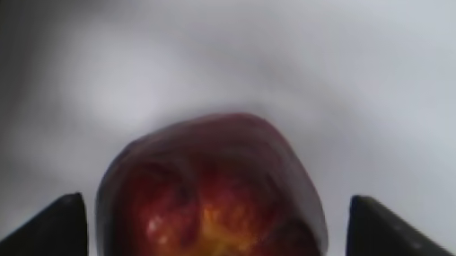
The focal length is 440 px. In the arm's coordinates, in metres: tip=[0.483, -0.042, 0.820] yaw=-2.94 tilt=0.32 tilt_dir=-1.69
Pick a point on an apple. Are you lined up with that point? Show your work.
Apple: at (210, 223)
Where the gripper would land: (217, 229)
Error right in the picture ≈ -0.004 m
Error up in the picture ≈ 0.009 m
Picture right, in the arm's axes = (cos(yaw), sin(yaw)) = (cos(-2.94), sin(-2.94)) = (-0.980, -0.200)
Picture up, in the arm's axes = (-sin(yaw), cos(yaw)) = (0.200, -0.980)
Move = error right * picture right + error up * picture up = -0.004 * (-0.980, -0.200) + 0.009 * (0.200, -0.980) = (0.006, -0.008) m
Target = tip + move = (0.483, -0.042) + (0.006, -0.008) = (0.489, -0.050) m
Length of the move = sqrt(0.006^2 + (-0.008)^2) = 0.010 m
Lined up (within 0.02 m)? 0.010 < 0.02, so yes
